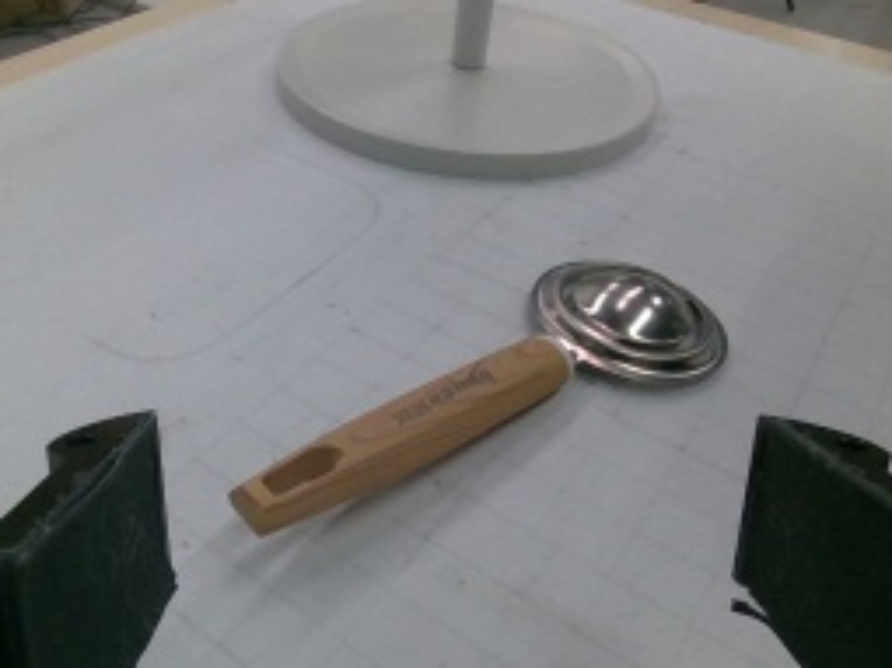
From the camera, how far is the scoop at column 631, row 327 (millimetres)? Return JSON. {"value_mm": 274}
How far back from the lens is the handle (millimetres)? Return JSON. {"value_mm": 206}
Can you tell whether the handle is broader than 42 mm? Return JSON. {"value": false}
